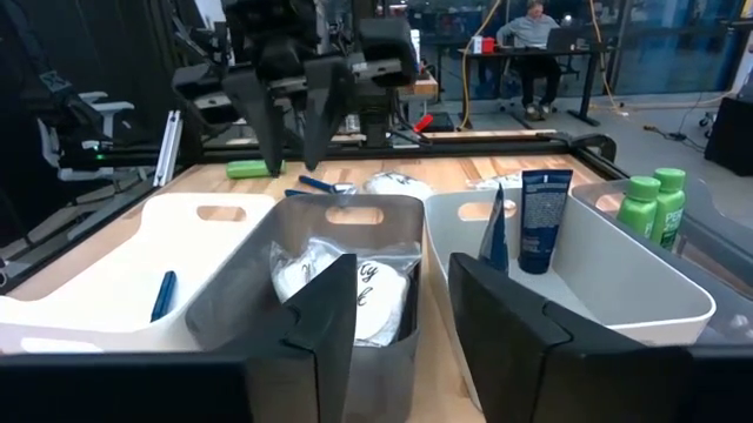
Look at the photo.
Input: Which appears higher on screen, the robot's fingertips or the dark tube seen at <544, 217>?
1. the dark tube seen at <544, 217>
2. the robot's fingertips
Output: 1
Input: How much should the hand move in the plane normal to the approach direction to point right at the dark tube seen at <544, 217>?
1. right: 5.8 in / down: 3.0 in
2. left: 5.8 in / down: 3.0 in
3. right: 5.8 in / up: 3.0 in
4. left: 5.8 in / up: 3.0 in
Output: 1
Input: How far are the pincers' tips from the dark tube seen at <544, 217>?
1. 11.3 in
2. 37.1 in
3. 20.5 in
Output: 1
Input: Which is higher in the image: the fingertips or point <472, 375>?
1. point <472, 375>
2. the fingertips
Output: 2
